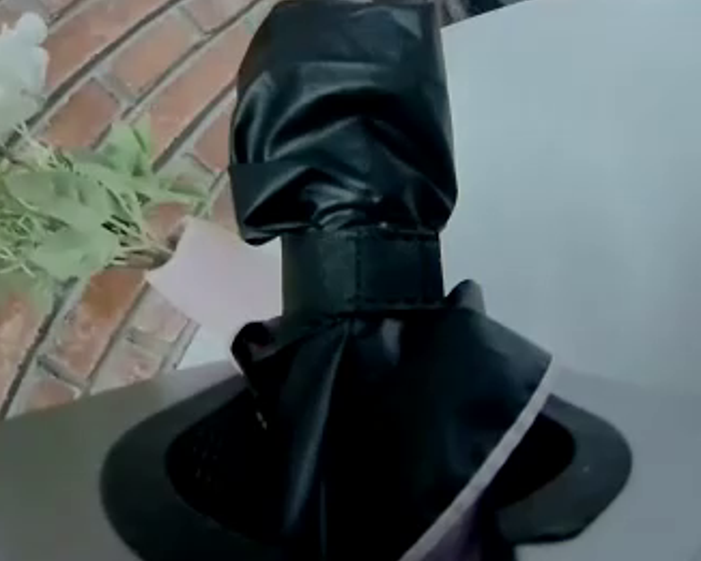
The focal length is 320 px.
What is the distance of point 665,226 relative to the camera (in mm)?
138

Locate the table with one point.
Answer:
(691, 132)

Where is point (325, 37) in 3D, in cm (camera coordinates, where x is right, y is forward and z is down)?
(-0.9, 8.6, -7.9)

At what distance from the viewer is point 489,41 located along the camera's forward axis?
29.3cm

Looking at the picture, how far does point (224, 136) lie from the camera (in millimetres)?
329

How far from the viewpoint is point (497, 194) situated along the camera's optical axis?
217 mm

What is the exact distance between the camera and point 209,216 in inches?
13.25

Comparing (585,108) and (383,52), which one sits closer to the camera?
(383,52)

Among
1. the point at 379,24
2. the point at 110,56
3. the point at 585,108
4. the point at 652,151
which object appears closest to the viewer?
the point at 379,24

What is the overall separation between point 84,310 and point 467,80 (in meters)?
0.442

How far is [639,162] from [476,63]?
22.4 centimetres

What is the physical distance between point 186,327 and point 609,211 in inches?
14.99

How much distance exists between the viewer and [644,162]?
15.3cm

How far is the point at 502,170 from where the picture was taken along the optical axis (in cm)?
22.2

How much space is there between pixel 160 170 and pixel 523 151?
335mm

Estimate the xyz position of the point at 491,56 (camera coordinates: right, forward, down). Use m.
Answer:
(0.158, 0.280, -0.239)

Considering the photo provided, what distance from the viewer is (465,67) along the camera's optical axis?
0.299 metres

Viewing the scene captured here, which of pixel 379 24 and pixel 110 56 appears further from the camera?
pixel 110 56

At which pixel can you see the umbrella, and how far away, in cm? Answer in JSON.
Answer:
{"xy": [338, 145], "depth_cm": 9.4}
